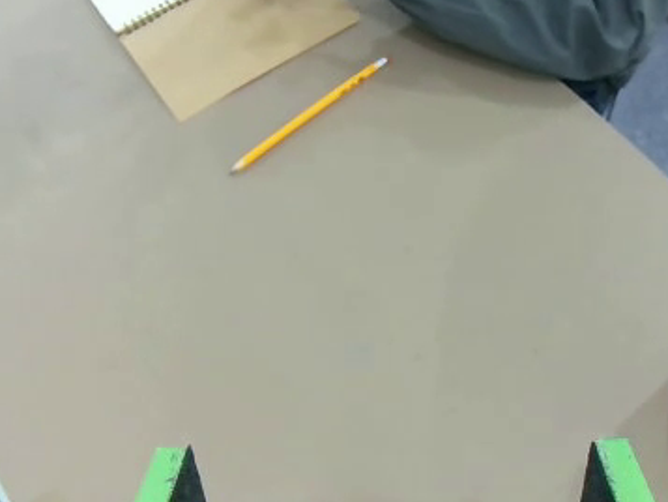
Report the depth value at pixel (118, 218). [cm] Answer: 56.3 cm.
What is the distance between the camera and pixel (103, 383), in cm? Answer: 50.1 cm.
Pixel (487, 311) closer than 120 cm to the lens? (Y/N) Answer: Y.
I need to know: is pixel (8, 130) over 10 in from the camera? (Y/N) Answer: Y.
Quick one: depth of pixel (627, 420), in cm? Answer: 46.0 cm.
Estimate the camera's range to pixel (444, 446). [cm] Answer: 46.4 cm.
